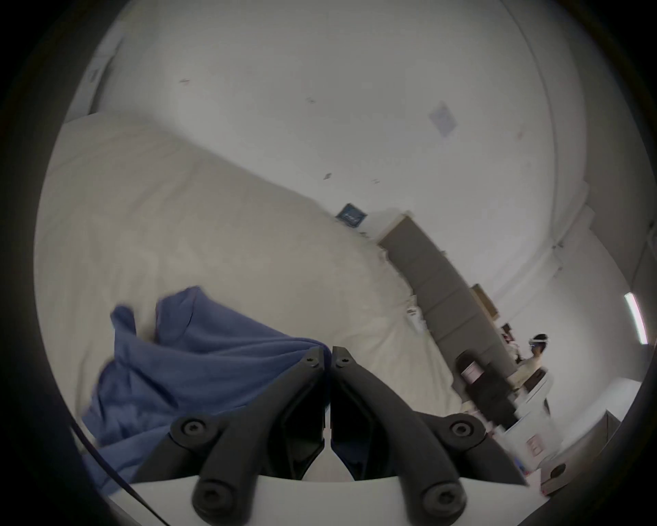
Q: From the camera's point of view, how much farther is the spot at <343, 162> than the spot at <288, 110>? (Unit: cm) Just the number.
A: 26.6
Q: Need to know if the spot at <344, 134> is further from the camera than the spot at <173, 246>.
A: Yes
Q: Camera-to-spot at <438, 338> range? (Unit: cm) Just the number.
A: 76.8
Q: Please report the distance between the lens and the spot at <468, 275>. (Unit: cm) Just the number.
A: 231.1
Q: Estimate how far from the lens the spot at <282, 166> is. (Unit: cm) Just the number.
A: 93.8
